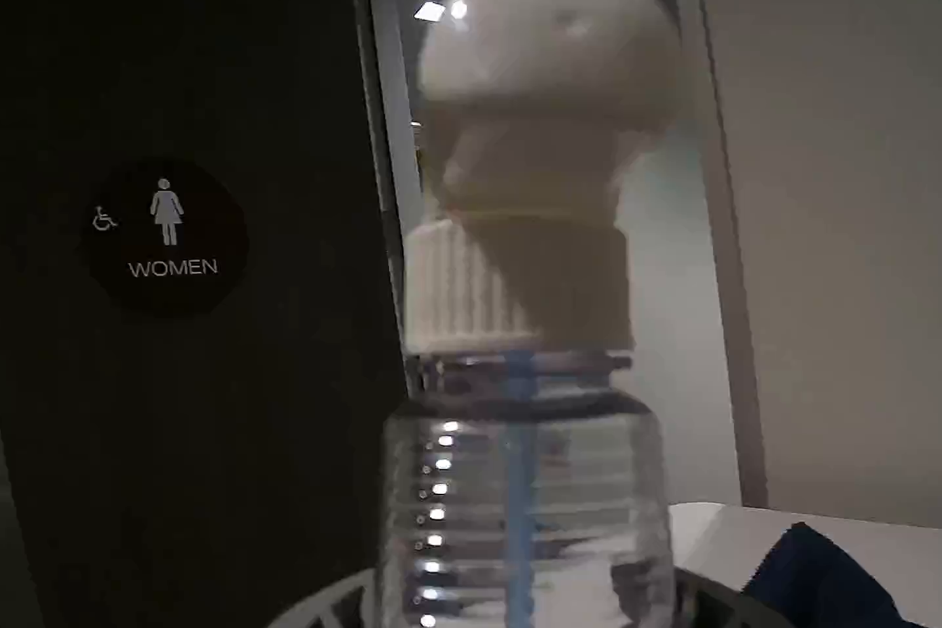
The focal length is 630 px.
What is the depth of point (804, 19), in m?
0.627
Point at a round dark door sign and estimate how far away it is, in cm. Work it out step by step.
Position in the image: (164, 236)
Opposite edges: (85, 251), (244, 224)
Size in pixels = sqrt((244 - 85)^2 + (251 - 224)^2) = 161 px
Real size ≈ 29.2 cm
Depth = focal length * real size / size in pixels = 630 * 29.2 / 161 = 114.3 cm
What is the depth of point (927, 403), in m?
0.601
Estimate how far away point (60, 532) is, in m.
1.005
